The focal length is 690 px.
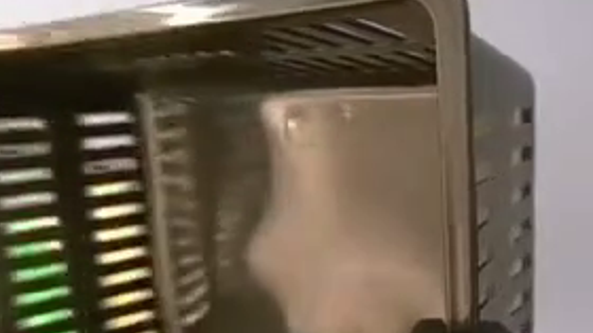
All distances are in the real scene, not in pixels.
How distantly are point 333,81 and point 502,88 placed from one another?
0.179ft

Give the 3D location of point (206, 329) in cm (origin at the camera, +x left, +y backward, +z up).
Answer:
(2.6, -20.4, -4.8)

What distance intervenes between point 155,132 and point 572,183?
16.5 cm

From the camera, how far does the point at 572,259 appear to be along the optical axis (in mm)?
264

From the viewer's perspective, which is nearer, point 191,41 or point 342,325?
point 191,41

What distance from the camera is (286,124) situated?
0.181 m

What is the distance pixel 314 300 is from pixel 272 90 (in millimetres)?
55

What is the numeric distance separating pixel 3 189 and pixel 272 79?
0.076 meters

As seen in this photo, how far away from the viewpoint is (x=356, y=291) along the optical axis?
17.0 centimetres

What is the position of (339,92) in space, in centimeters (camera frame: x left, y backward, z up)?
(-1.1, -16.9, 1.8)

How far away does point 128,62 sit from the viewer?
0.172 meters

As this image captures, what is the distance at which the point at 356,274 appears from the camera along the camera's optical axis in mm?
169

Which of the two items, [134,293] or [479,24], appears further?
[479,24]

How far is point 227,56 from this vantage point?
155mm

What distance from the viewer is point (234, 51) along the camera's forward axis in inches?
5.87

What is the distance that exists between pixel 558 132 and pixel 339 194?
0.145 metres

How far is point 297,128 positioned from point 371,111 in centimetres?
2.3

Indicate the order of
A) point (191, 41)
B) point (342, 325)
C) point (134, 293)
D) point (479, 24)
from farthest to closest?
point (479, 24) > point (134, 293) > point (342, 325) > point (191, 41)

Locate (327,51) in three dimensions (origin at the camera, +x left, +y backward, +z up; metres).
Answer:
(-0.007, -0.138, 0.022)

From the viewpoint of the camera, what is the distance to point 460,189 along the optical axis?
94mm

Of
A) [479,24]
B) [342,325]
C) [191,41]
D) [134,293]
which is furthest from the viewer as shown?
[479,24]

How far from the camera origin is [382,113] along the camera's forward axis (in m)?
0.162
